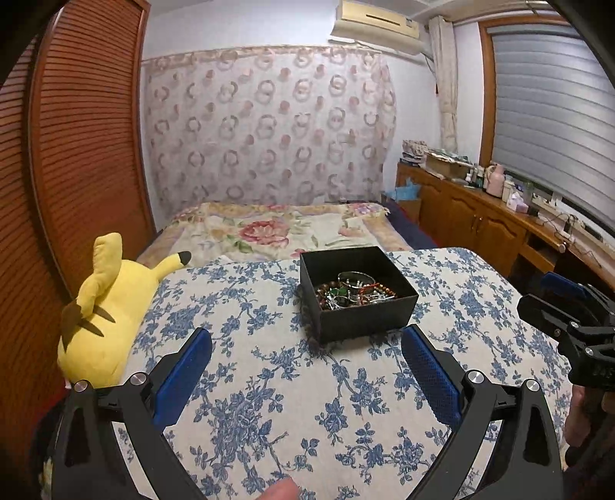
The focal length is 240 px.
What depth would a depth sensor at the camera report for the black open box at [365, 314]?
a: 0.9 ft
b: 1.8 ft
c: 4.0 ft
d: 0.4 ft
a: 0.9 ft
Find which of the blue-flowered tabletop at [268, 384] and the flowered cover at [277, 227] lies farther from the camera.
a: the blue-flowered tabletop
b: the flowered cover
b: the flowered cover
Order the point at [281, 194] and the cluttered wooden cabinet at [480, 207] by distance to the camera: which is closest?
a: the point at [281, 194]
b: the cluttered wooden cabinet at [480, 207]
b: the cluttered wooden cabinet at [480, 207]
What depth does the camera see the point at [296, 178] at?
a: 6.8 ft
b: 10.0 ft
a: 6.8 ft
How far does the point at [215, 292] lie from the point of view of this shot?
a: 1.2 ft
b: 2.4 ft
a: 1.2 ft
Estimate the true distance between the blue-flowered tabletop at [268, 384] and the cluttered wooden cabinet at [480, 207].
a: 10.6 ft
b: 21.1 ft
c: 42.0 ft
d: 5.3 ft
d: 5.3 ft
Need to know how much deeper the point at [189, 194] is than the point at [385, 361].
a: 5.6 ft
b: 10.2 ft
a: 5.6 ft
